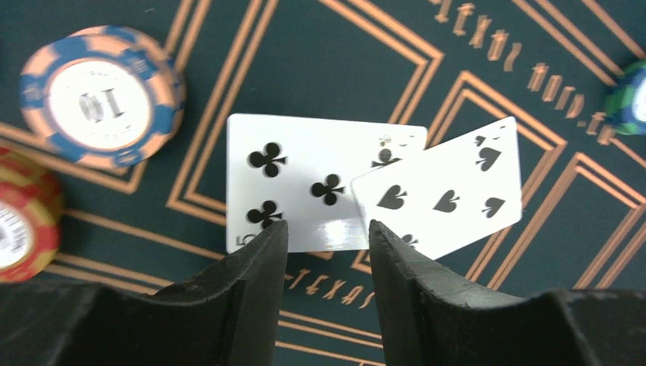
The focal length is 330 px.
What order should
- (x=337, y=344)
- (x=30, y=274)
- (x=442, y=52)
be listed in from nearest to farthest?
(x=30, y=274) < (x=442, y=52) < (x=337, y=344)

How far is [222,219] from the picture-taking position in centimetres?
14.4

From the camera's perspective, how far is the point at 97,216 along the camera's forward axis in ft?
0.43

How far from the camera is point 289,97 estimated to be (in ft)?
0.44

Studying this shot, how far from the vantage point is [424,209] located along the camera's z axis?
0.17m

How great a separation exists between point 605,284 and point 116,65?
30.8 cm

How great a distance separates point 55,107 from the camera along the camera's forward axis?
0.10m

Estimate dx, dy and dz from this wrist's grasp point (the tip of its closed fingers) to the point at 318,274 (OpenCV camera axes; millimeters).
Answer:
(-3, 18, 18)

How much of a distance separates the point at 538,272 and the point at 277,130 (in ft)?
0.61

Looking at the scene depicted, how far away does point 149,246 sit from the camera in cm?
14.0

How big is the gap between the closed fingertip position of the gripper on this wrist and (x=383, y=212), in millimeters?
35

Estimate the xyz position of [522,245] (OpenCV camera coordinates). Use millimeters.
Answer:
(115, 34, 195)

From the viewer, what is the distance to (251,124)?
133 mm

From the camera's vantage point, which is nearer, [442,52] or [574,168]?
[442,52]

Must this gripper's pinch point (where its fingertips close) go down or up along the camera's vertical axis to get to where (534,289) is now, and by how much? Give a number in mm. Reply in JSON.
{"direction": "down", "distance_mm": 40}

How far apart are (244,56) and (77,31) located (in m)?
0.05

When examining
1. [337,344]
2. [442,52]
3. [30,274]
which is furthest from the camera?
[337,344]

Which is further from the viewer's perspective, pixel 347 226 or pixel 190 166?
pixel 347 226

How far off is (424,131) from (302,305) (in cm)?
10.6

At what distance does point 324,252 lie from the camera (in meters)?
0.16

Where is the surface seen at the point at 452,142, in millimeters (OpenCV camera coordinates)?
(59, -22, 158)

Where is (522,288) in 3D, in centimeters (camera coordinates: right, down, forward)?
(12.4, 6.4, 20.9)

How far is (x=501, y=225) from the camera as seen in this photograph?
184 millimetres

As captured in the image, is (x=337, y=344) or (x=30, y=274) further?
(x=337, y=344)

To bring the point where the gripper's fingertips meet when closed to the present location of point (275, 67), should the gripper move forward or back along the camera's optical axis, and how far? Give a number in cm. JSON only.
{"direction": "back", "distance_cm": 2.0}

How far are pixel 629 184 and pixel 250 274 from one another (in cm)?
23.7

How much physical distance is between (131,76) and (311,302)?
0.419 ft
